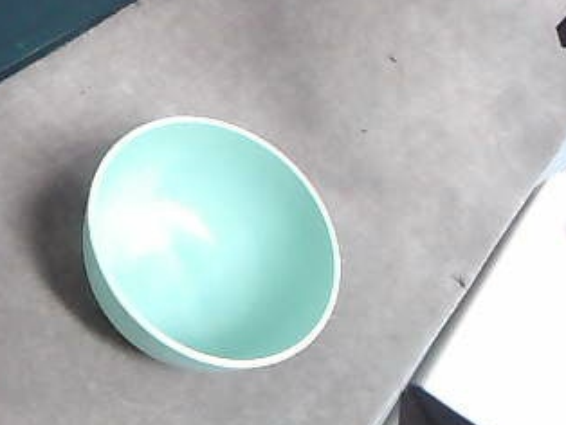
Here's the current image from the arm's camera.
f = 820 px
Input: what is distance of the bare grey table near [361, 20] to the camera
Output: 56.0 cm
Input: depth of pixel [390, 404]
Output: 42.8 cm
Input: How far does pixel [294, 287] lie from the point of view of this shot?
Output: 39.3 cm
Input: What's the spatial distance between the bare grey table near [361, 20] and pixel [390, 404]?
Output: 26.3 cm
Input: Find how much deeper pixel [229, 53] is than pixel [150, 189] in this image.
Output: 8.2 cm
